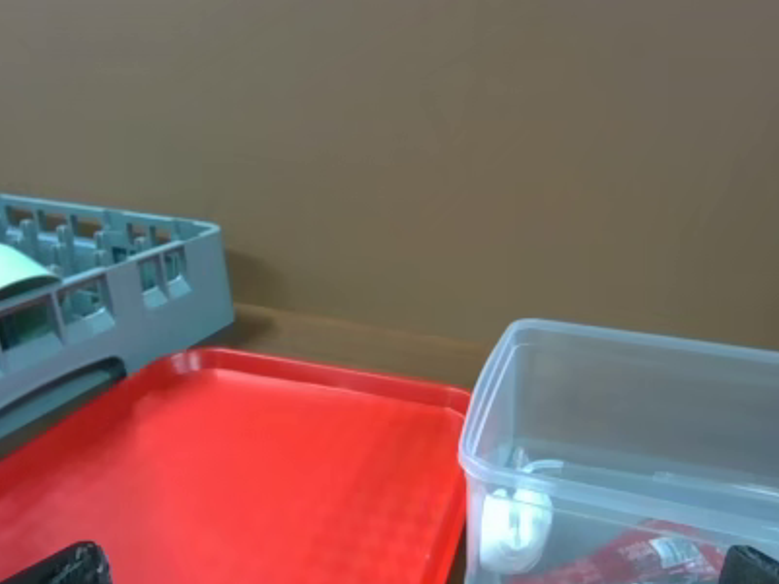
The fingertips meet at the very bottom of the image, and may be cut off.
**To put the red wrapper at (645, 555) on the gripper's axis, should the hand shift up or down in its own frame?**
Down.

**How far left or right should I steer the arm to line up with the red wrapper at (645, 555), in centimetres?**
Right: 10.7cm.

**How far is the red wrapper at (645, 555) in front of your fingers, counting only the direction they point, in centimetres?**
About 15.4cm.

